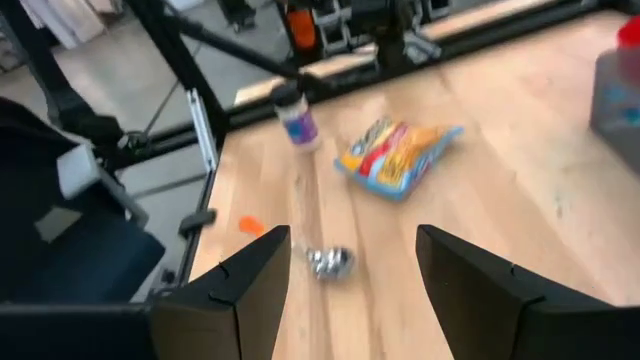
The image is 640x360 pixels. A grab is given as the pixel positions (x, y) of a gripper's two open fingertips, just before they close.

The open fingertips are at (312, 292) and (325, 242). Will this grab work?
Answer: Yes

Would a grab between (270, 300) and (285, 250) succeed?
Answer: No

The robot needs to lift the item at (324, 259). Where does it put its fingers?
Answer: [[320, 287], [336, 244]]

